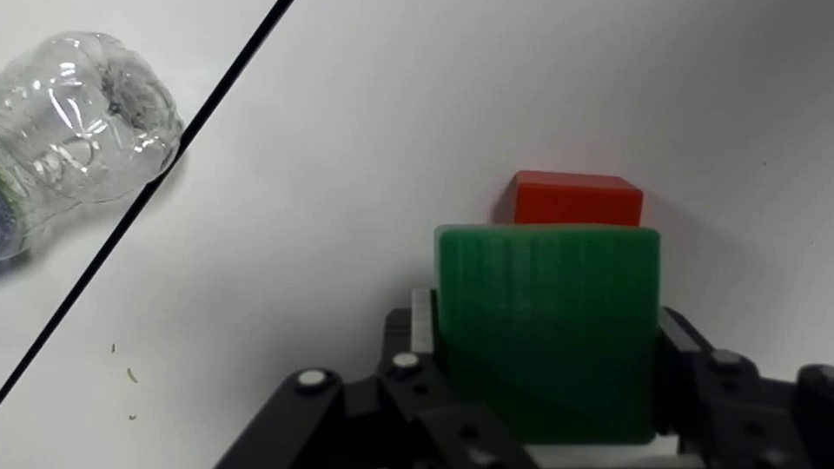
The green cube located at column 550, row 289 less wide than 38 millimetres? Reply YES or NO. NO
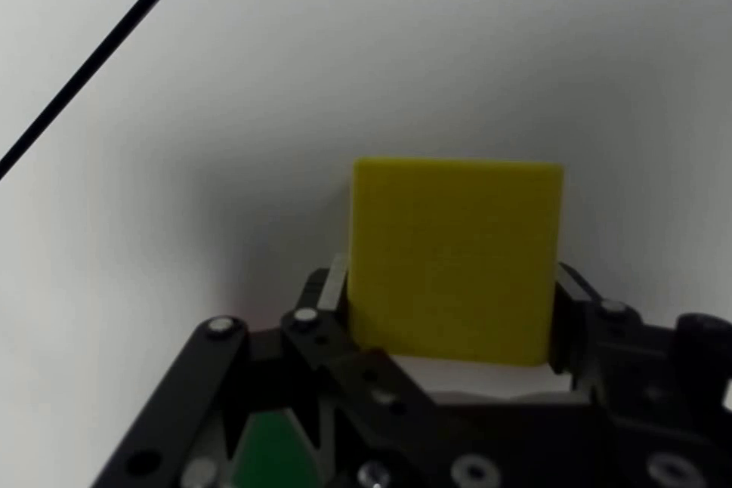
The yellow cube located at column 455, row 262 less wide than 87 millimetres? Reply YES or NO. YES
